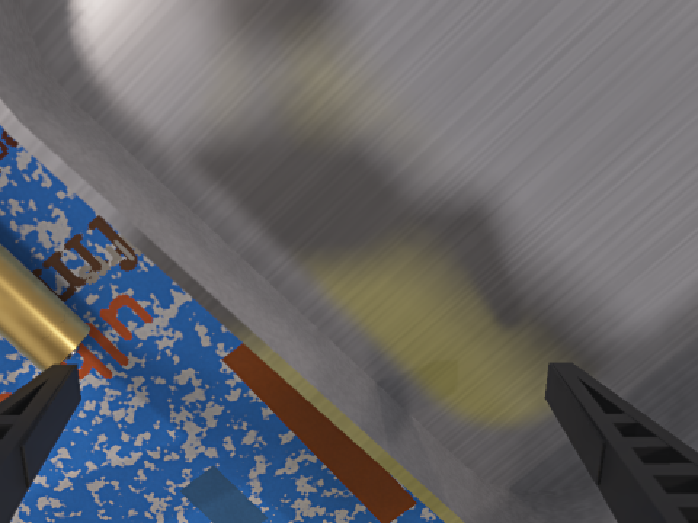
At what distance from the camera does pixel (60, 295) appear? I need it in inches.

7

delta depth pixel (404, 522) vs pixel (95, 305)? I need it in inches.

1

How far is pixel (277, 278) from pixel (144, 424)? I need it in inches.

2

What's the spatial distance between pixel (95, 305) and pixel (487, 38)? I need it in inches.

4

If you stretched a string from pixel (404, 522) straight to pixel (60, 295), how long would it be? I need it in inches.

4

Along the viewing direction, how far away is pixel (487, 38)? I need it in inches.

6

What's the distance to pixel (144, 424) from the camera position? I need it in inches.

7

